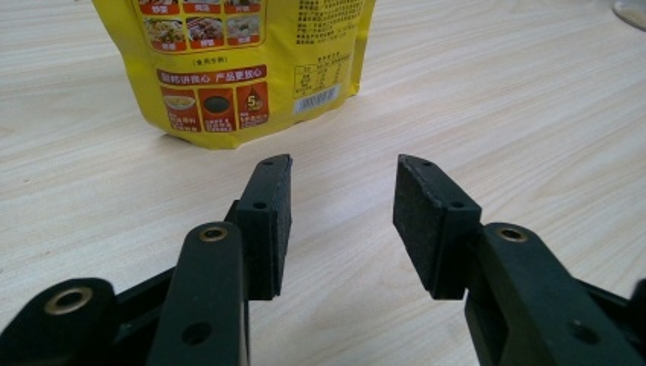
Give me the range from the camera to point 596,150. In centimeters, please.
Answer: approx. 23.1 centimeters
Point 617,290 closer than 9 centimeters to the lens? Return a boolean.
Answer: false
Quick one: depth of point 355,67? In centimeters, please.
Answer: approx. 21.3 centimeters
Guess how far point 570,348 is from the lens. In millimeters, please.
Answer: approx. 47 millimeters
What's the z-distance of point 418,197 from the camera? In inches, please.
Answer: approx. 3.6 inches
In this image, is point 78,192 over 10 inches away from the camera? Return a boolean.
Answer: false
